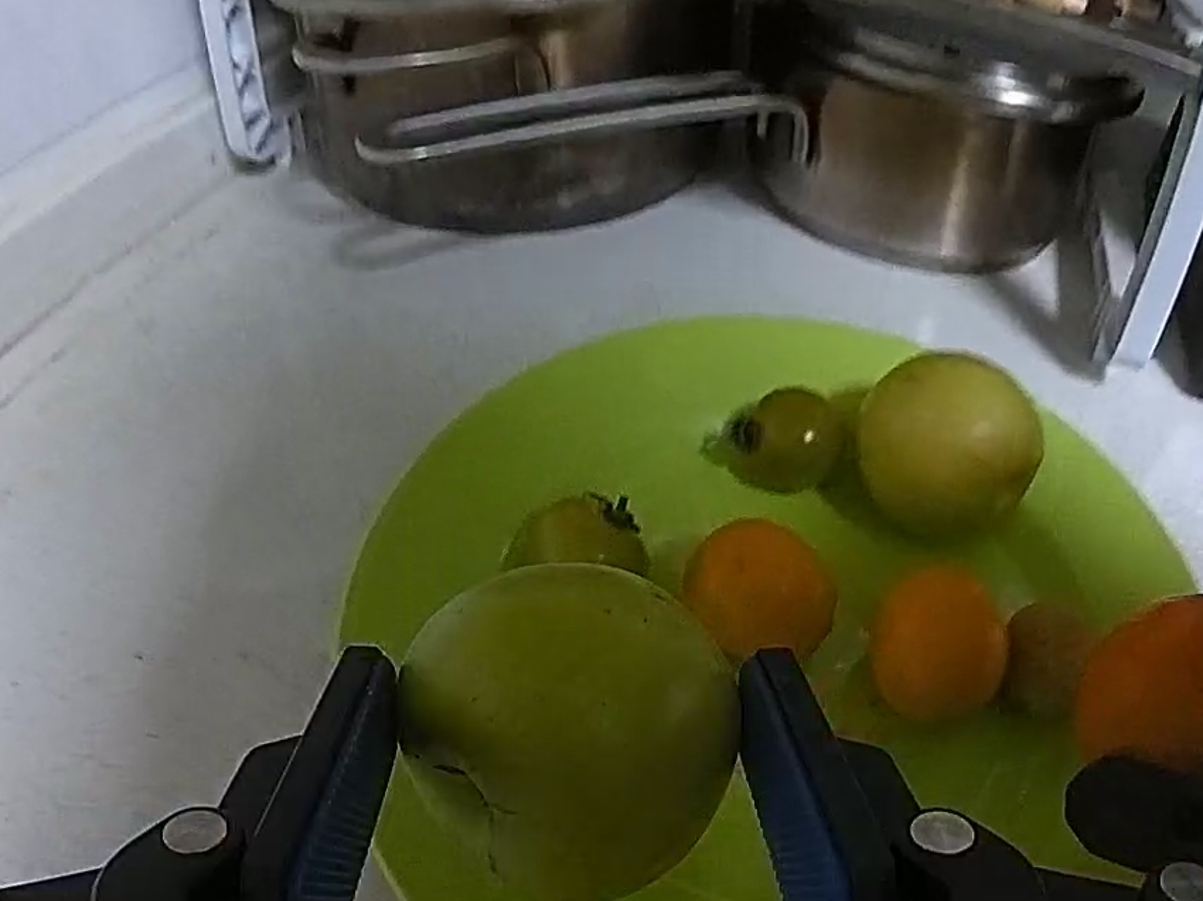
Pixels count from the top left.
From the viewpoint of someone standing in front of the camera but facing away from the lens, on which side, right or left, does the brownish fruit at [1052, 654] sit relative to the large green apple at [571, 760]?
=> Right
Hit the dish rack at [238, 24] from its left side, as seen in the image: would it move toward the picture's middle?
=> Yes
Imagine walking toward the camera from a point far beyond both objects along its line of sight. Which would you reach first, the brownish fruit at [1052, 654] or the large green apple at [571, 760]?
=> The brownish fruit
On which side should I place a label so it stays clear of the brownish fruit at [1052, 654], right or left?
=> Left
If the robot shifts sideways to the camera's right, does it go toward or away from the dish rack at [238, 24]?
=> Away from
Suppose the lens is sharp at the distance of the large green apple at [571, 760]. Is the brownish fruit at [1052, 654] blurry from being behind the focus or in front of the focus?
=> Behind the focus
